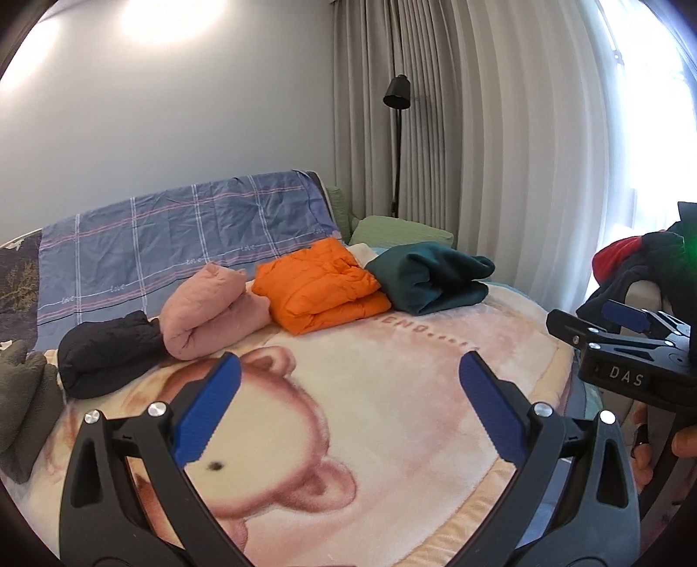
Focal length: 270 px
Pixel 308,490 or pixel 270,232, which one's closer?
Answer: pixel 308,490
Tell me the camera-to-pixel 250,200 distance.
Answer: 120.1 centimetres
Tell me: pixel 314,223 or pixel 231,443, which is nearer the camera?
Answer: pixel 231,443
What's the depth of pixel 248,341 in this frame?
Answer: 44.8 centimetres
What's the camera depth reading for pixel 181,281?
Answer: 93.6 centimetres
